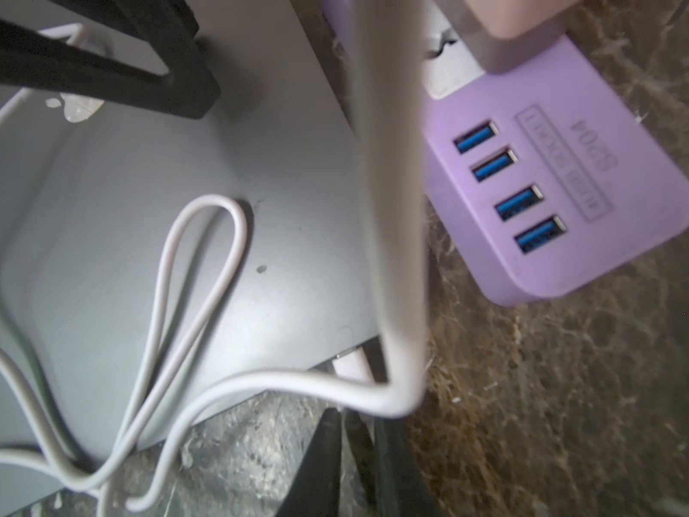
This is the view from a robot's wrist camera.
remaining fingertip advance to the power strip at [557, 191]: 0.014 metres.
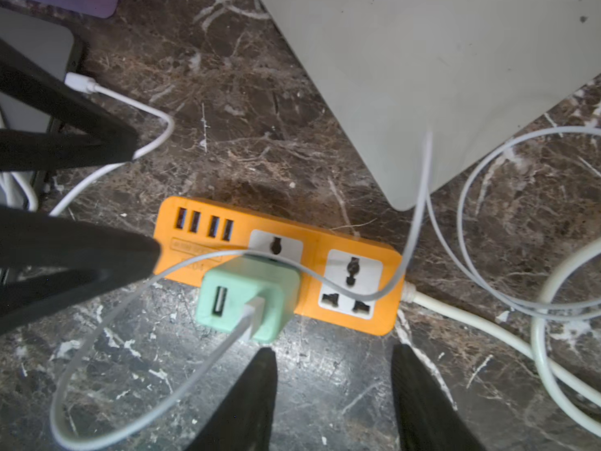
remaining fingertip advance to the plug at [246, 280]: 0.036 metres.
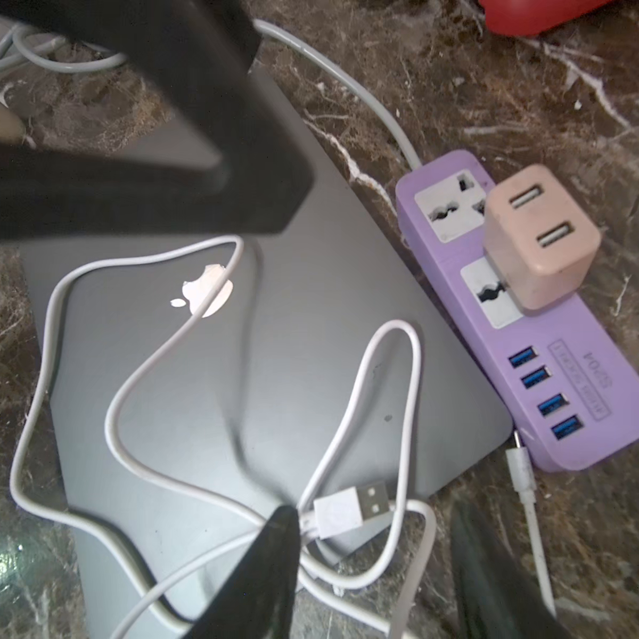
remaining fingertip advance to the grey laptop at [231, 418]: 0.081 metres.
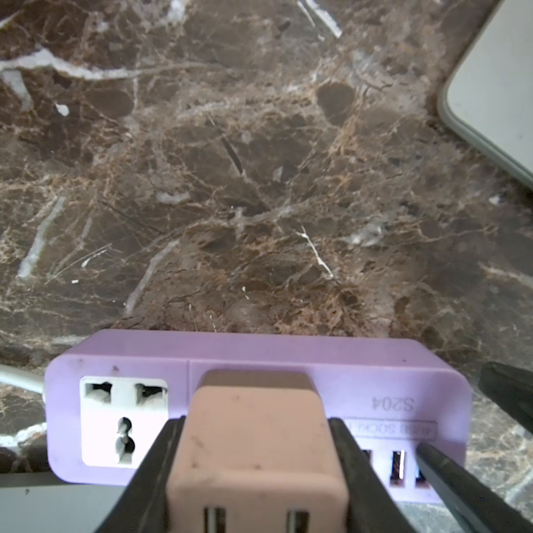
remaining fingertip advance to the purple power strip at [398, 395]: 0.014 metres.
